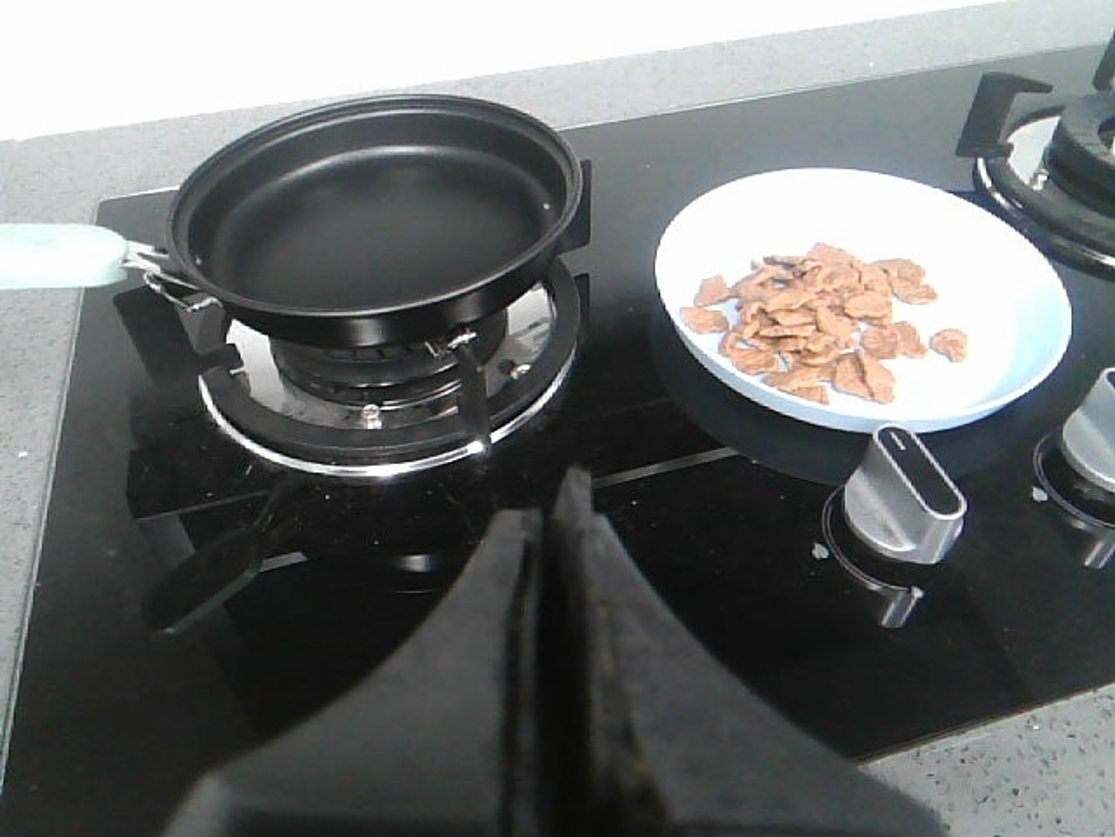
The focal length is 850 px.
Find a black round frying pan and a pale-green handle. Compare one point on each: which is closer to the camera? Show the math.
Black round frying pan: at (389, 218), depth ~ 37.5 cm
Pale-green handle: at (40, 253), depth ~ 28.0 cm
Comparison: 28.0 < 37.5
Answer: pale-green handle
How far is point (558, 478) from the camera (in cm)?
34.9
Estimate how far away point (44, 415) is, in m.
0.38
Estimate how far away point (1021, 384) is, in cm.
35.2
